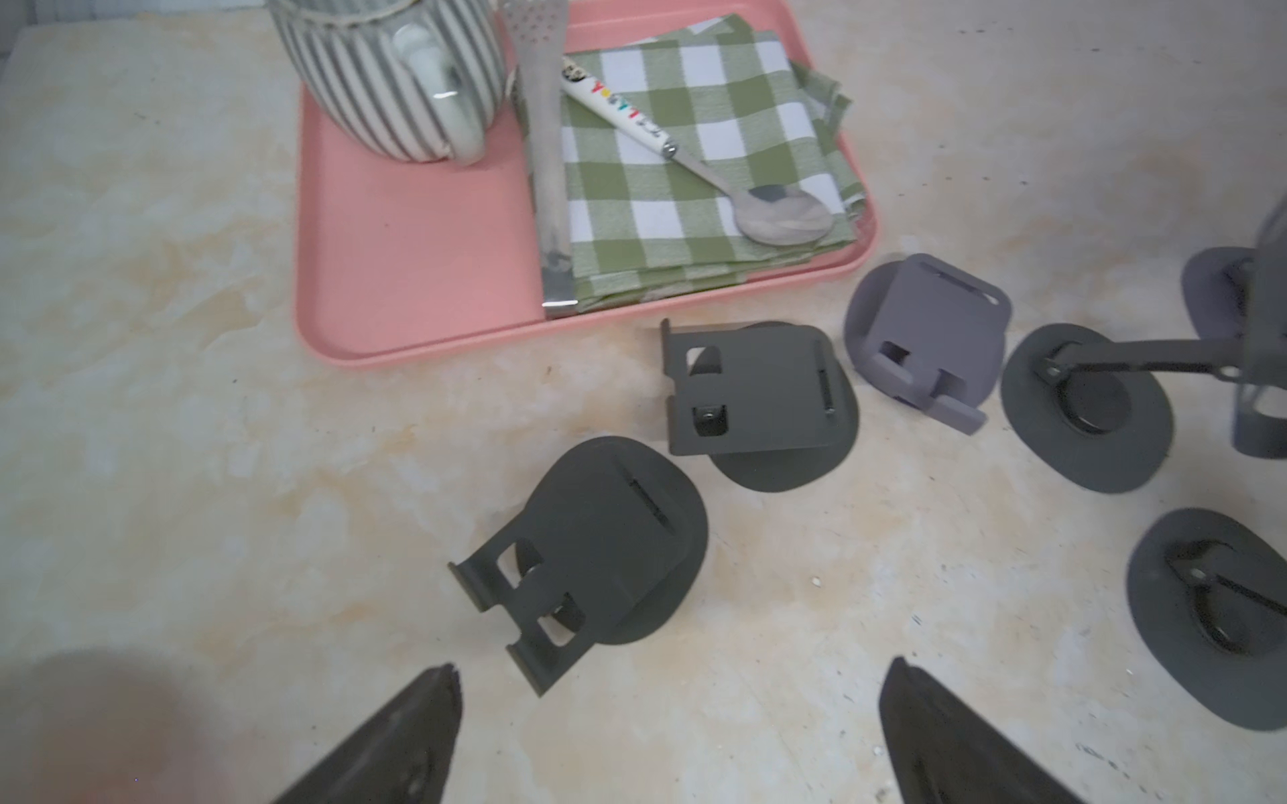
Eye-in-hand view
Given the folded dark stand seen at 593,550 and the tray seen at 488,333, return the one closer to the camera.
the folded dark stand
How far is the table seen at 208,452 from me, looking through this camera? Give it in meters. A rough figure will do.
0.21 m
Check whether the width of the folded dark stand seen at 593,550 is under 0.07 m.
nope
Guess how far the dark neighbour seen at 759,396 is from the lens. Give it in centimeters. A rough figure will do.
20 cm
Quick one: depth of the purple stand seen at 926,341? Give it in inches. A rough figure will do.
9 in
